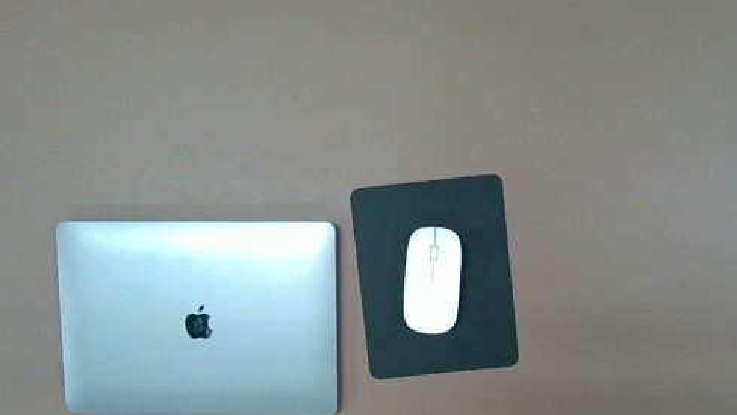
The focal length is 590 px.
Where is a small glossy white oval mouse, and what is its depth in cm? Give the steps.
Pixel: (432, 267)
Edges: (428, 334), (436, 228)
Apparent size = sqrt((436 - 428)^2 + (334 - 228)^2) = 106 px
True size: about 11.1 cm
Depth = focal length * true size / apparent size = 590 * 11.1 / 106 = 61.8 cm
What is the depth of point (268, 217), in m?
0.63
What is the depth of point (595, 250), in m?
0.63
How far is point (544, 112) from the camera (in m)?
0.62
